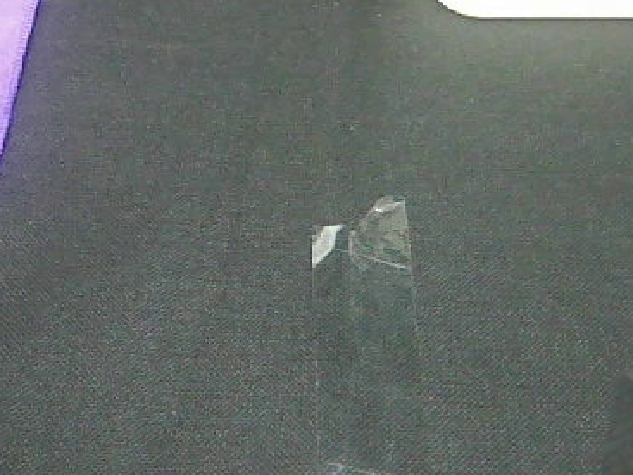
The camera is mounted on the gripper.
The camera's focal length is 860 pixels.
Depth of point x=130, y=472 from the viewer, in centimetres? 32.9 cm.
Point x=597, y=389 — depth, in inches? 14.1 in.
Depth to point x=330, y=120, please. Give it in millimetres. 426 mm.
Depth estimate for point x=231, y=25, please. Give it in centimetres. 45.8 cm.
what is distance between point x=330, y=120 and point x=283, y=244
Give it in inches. 3.0 in.
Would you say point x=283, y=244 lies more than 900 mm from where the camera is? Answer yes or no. No.
